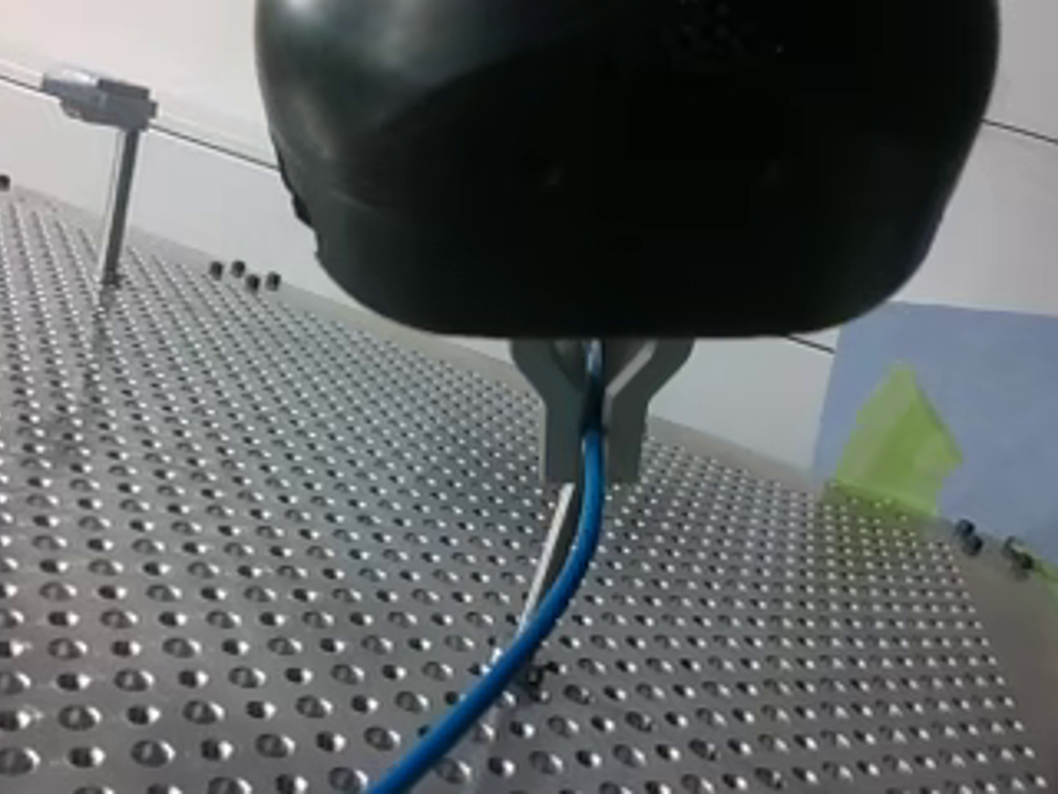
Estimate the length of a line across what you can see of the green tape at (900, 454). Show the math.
Real span ≈ 6.8 cm
Edge pixels: (859, 420), (960, 461)
Apparent span = √((960 - 859)² + (461 - 420)²) = 109 px
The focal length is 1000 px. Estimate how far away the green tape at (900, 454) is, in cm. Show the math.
Distance from the camera = focal length × real span / apparent span = 1000 × 6.8 / 109 = 62.4 cm
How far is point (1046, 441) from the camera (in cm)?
88.4
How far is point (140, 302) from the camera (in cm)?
58.3
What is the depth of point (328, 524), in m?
0.372
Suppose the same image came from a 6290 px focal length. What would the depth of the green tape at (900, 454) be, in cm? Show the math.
Distance from the camera = focal length × real span / apparent span = 6290 × 6.8 / 109 = 392.4 cm
